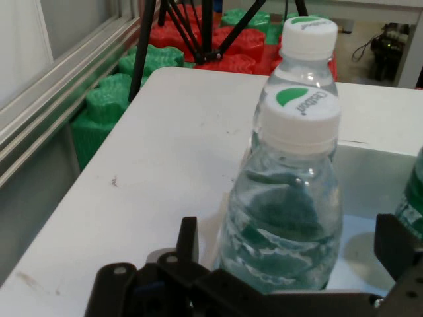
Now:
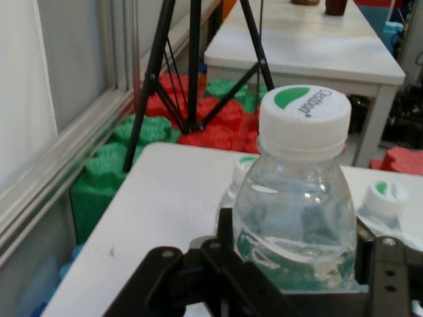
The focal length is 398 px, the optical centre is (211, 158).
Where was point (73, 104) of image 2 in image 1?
[69, 30]
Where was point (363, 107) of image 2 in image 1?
[394, 50]
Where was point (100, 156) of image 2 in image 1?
[102, 87]
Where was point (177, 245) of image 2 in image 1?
[193, 174]
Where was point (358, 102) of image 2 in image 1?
[388, 45]
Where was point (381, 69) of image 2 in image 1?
out of view
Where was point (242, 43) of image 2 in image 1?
out of view
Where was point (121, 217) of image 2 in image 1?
[125, 145]
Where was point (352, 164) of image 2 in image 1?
hidden
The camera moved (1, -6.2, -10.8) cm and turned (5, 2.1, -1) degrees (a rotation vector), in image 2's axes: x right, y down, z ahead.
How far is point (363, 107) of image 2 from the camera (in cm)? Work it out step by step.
Match in image 1: (394, 50)
Lens distortion: small
With the camera's turn undone = (394, 50) rotated by (-5, -2.1, 1) degrees = (375, 91)
Disparity in y = 91 - 107 = -16 px
Pixels from centre = 91 - 158 = -67 px
Depth = (focal length * move down - pixels from centre * move ahead) / disparity = (398 * (-6.2) - (-67) * (-10.8)) / (-16) = (-2467.6 - 723.6) / (-16) = -3191.2 / (-16) = 199.4 cm
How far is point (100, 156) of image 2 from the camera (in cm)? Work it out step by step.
Match in image 1: (102, 87)
Lens distortion: small
With the camera's turn undone = (102, 87) rotated by (-5, -2.1, 1) degrees = (89, 120)
Disparity in y = 120 - 156 = -36 px
Pixels from centre = 120 - 158 = -38 px
Depth = (focal length * move down - pixels from centre * move ahead) / disparity = (398 * (-6.2) - (-38) * (-10.8)) / (-36) = (-2467.6 - 410.4) / (-36) = -2878 / (-36) = 79.9 cm
